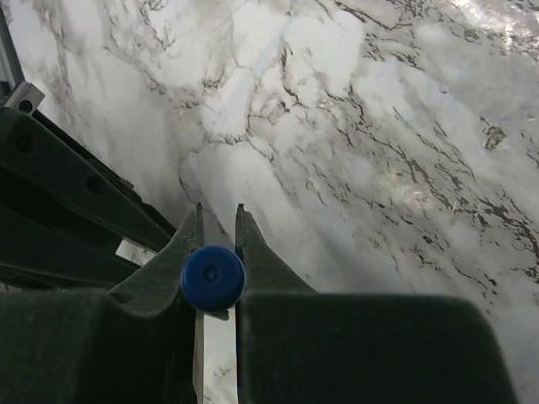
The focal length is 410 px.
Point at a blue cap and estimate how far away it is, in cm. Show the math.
Pixel: (212, 278)
Edge pixels: (180, 278), (244, 278)
Size in the image = 244 − 180 = 64 px
Physical size ≈ 1.2 cm
Depth = focal length × physical size ÷ size in the image = 410 × 1.2 ÷ 64 = 7.7 cm
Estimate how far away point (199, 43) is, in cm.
22.5
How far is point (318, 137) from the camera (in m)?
0.167
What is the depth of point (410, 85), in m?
0.139
